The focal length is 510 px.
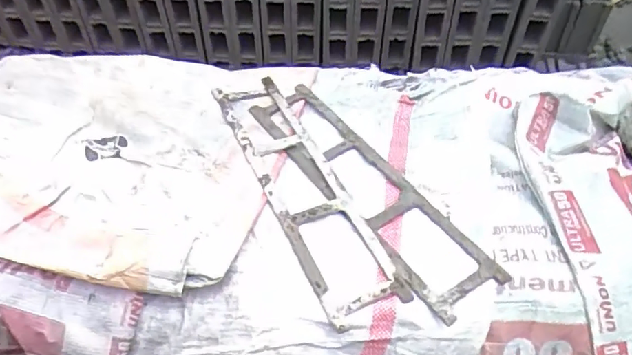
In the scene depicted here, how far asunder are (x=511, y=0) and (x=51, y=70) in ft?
4.61

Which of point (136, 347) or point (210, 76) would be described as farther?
point (210, 76)

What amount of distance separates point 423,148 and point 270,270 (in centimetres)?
25.5

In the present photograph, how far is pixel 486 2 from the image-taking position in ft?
5.34

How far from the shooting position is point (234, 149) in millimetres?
631

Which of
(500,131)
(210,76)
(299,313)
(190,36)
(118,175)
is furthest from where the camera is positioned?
(190,36)

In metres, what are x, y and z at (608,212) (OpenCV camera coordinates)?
(0.308, 0.037, 0.538)

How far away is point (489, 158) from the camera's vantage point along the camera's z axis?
23.96 inches

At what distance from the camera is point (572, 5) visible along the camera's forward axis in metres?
1.85

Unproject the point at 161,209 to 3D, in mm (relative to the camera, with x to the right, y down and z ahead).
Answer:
(-159, 33, 523)

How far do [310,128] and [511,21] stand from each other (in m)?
1.28

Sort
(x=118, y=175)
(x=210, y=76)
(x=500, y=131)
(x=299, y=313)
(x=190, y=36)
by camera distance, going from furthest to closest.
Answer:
(x=190, y=36)
(x=210, y=76)
(x=500, y=131)
(x=118, y=175)
(x=299, y=313)

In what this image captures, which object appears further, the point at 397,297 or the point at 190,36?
the point at 190,36

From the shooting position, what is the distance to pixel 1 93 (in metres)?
0.72

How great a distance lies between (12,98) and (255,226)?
432mm

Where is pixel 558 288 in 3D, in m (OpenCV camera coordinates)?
(0.244, 0.112, 0.511)

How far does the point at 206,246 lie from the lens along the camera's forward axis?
19.57 inches

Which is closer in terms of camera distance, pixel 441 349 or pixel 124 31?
pixel 441 349

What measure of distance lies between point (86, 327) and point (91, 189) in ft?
0.49

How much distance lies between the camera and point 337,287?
510mm

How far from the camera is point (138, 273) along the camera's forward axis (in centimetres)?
47.7

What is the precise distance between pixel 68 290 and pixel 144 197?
117mm

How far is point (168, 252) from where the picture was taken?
480 mm
